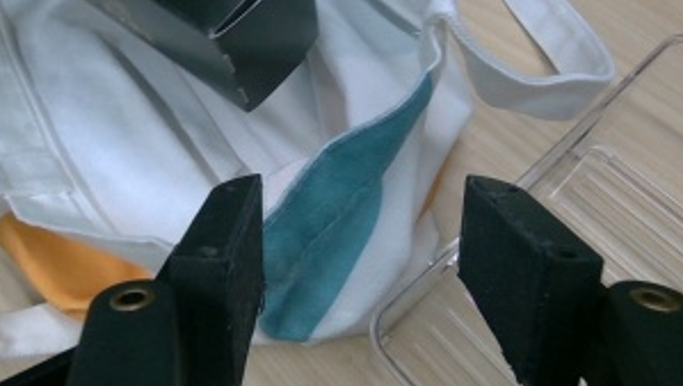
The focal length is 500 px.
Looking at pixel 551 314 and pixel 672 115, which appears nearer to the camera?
pixel 551 314

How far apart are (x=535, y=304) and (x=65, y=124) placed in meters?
0.232

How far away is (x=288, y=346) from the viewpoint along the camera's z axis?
0.212m

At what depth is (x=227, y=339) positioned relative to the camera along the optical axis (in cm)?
7.5

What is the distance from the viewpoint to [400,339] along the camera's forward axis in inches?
8.32

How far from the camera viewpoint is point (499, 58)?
10.54 inches

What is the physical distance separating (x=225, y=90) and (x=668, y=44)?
0.230 m

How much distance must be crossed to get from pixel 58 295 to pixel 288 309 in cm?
10.0

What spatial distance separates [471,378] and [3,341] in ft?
0.623

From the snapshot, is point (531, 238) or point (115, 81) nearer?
point (531, 238)

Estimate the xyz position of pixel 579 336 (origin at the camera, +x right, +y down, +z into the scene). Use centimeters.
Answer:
(3.5, 2.1, 7.5)

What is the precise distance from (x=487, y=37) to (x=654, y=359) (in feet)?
0.798

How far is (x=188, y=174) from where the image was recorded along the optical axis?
21.6 centimetres

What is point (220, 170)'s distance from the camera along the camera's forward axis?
0.751 feet

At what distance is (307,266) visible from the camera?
0.157 meters

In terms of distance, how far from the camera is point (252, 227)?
9.0 cm

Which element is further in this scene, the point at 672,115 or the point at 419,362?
the point at 672,115

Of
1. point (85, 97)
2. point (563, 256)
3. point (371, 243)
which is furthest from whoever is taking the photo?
point (85, 97)

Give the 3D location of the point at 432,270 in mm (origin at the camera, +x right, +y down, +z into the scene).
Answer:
(39, 34, 218)

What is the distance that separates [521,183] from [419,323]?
0.267 ft

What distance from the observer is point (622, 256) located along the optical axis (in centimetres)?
22.2

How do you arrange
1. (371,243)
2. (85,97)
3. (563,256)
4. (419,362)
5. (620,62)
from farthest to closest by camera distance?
(620,62) > (85,97) > (419,362) > (371,243) > (563,256)

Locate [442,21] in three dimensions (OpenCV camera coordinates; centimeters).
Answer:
(3.2, -5.6, 16.1)
